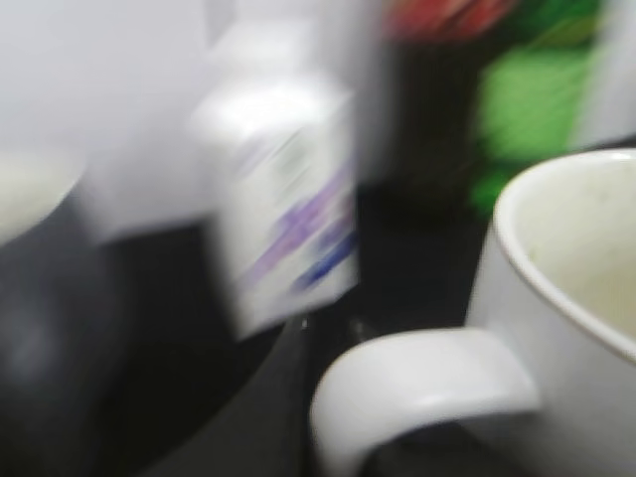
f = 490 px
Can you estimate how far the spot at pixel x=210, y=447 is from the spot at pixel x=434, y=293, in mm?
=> 191 mm
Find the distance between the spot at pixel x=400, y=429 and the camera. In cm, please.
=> 7.1 cm
